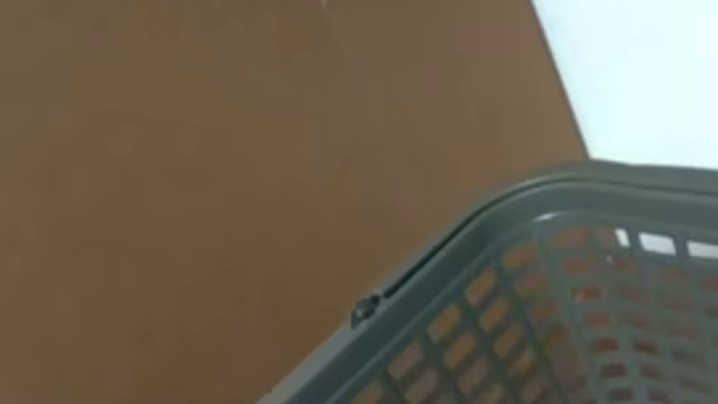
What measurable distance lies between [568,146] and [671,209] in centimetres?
37.2

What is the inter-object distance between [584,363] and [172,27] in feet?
1.189

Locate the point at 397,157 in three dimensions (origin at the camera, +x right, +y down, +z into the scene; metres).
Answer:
(0.033, -0.037, 0.707)

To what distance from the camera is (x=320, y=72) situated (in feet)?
2.146

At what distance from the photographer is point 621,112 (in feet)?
2.668

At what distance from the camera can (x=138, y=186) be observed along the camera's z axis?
0.570 metres

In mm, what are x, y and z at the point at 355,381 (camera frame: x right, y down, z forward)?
(-1, 105, 505)

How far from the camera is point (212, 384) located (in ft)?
2.013

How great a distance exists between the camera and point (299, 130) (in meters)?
0.645

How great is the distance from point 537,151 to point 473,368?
0.324 metres

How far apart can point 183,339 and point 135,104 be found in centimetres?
16.0

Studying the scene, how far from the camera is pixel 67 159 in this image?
542 millimetres

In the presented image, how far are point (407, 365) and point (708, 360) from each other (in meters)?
0.191

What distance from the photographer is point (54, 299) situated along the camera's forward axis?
54.2 cm

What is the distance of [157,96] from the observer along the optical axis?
57.4 cm

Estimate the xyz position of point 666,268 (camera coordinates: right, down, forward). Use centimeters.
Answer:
(18.9, 4.0, 51.0)

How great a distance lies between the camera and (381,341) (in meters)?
0.514
